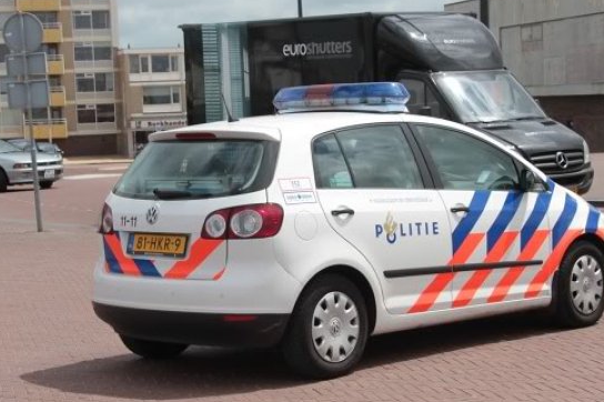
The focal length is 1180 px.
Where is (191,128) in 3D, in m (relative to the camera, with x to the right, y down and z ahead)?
(-0.69, -0.45, 7.38)

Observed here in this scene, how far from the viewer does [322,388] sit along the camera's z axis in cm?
681

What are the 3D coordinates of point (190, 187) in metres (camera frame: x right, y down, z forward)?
(-0.66, -0.08, 6.98)

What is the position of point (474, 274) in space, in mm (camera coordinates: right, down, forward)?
(1128, 482, 7694)

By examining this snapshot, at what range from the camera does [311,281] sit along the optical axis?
6806mm

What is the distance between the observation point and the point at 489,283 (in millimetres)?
7794

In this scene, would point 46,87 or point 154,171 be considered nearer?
point 154,171

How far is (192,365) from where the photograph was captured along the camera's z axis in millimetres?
7703

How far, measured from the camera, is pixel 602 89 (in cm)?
4247

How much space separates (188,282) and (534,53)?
138ft

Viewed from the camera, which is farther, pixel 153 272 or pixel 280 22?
pixel 280 22

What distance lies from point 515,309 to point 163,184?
102 inches

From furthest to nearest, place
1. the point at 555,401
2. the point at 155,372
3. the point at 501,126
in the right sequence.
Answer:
the point at 501,126, the point at 155,372, the point at 555,401

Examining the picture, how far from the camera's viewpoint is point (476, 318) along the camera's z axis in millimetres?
7933

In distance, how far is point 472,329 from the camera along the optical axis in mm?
8593

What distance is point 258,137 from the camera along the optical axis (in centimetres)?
703

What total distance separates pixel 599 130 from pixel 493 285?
106 ft

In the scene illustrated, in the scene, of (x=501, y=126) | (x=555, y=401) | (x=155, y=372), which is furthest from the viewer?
(x=501, y=126)

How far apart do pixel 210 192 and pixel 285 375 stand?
1238 millimetres

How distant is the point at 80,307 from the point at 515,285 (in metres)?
4.27

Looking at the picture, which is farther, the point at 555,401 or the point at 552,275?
the point at 552,275

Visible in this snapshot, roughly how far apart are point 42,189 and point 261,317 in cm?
2653

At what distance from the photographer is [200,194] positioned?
690 centimetres
